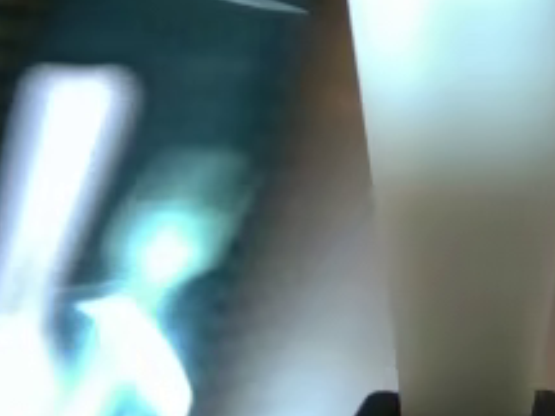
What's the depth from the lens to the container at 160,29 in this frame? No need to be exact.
Roughly 34 cm.
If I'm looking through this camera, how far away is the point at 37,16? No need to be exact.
Roughly 34 cm.
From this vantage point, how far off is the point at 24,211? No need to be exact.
Roughly 36 cm.
